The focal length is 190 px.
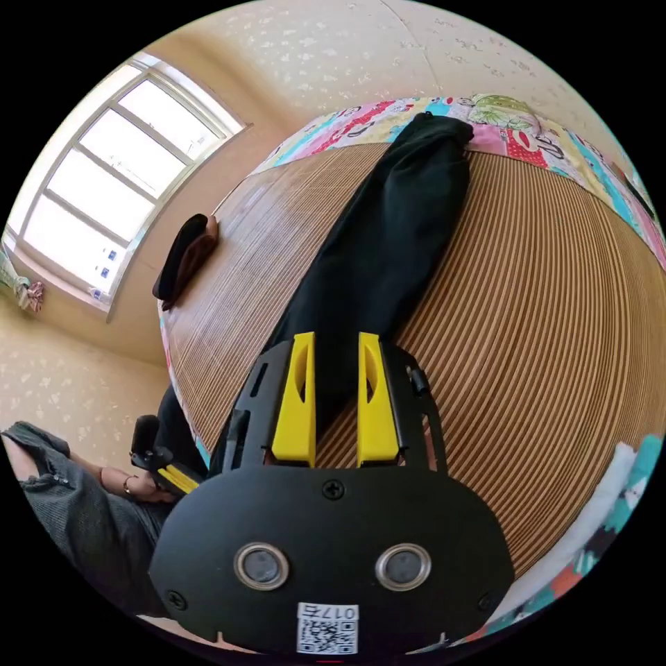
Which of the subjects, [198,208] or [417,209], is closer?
[417,209]

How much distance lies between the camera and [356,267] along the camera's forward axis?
24.0 cm

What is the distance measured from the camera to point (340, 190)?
1.096ft

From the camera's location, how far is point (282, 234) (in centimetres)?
36.7

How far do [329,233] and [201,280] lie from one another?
47.2cm

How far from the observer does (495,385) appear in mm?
138

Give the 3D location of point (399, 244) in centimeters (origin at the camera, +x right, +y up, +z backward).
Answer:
(8.9, 12.2, -22.3)

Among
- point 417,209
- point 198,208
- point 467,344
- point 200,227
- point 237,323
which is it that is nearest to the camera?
point 467,344

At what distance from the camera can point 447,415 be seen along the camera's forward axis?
151mm

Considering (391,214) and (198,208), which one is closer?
(391,214)

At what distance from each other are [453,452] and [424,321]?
13.2cm

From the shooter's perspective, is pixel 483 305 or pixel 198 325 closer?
pixel 483 305

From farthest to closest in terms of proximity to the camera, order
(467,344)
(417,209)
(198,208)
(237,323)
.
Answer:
(198,208), (237,323), (417,209), (467,344)

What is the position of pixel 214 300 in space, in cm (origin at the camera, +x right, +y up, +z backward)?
(-28.0, 9.8, -41.9)

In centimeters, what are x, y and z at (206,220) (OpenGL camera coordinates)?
(-42.8, 41.5, -51.7)

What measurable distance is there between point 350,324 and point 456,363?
0.12 metres

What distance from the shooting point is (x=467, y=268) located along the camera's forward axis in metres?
0.18

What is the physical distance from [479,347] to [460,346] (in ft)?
0.06

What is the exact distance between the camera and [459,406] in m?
0.15

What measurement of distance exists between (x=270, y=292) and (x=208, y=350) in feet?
0.61

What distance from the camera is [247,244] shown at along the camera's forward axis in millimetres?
433

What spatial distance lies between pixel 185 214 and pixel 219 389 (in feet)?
4.92

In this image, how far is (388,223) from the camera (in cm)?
24.3
